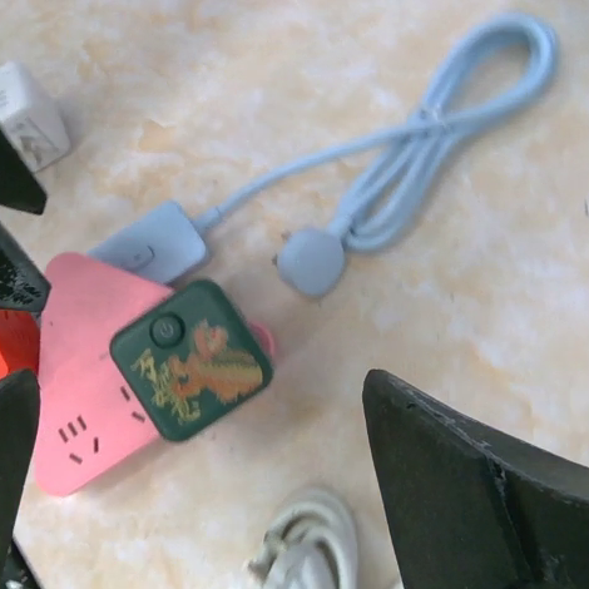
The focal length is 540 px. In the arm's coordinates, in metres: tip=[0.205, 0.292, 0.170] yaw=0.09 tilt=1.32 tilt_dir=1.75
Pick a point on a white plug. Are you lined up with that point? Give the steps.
White plug: at (23, 107)
Where the gripper would land if lowered straight down: (302, 465)
Gap right in the image ≈ -0.170 m
Gap up in the image ≈ 0.241 m
Image right, in the arm's axes = (cos(yaw), sin(yaw)) = (cos(0.09), sin(0.09)) = (0.996, 0.090)
Image up, in the arm's axes = (-sin(yaw), cos(yaw)) = (-0.090, 0.996)
Move = gap right * image right + gap up * image up = -0.170 * (0.996, 0.090) + 0.241 * (-0.090, 0.996) = (-0.191, 0.225) m
New position = tip + move = (0.205, 0.292) + (-0.191, 0.225) = (0.014, 0.517) m
Distance to move = sqrt((-0.191)^2 + 0.225^2) = 0.295 m
Lined up (within 0.02 m)? 0.295 >= 0.02, so no
